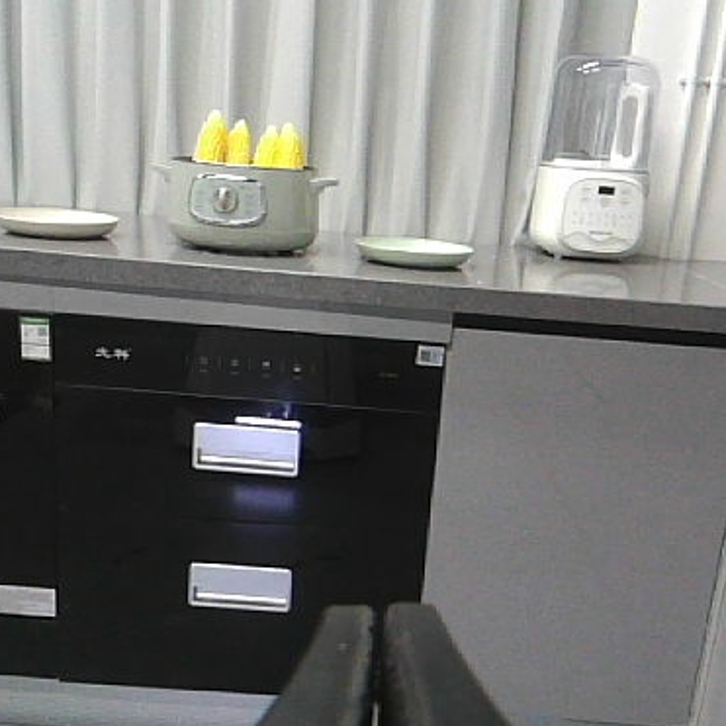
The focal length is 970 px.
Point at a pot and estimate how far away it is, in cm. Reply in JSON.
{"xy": [251, 210], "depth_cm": 157.2}
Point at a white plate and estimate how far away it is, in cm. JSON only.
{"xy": [429, 251], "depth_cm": 156.3}
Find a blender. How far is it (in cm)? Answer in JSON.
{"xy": [593, 167], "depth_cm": 179.8}
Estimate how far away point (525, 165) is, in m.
1.980
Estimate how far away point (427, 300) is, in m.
1.392
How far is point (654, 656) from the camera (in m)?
1.617
